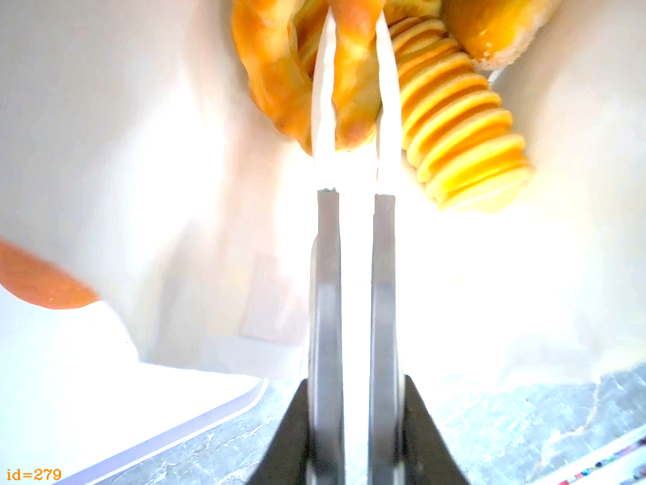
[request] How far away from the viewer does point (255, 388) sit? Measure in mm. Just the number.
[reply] 260
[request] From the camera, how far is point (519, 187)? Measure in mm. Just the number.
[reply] 152
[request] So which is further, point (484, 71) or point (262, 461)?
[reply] point (484, 71)
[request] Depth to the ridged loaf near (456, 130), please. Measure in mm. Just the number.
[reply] 151
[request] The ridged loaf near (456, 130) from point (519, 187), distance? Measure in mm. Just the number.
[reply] 50
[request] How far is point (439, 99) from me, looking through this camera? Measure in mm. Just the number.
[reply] 159
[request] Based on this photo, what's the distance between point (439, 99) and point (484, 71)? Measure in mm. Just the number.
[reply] 43
